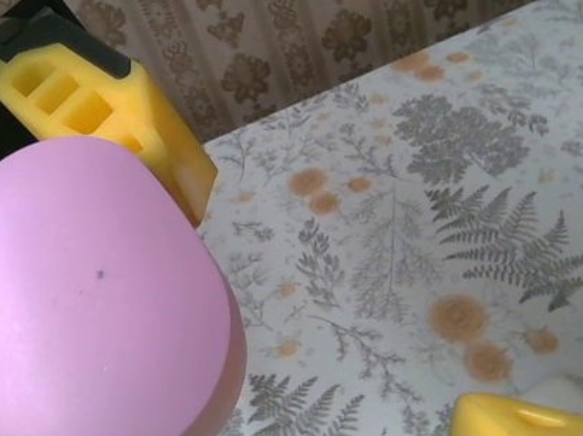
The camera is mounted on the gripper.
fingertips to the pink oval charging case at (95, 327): 33 millimetres
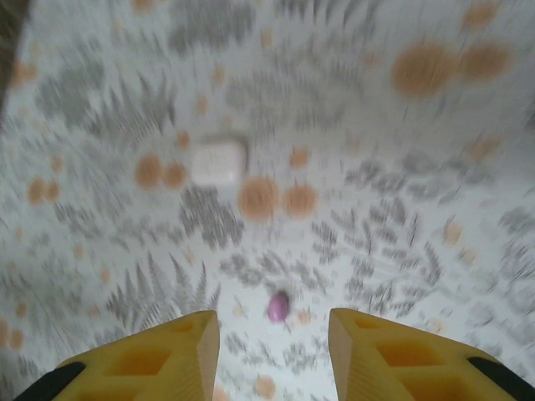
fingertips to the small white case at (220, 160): 228 millimetres
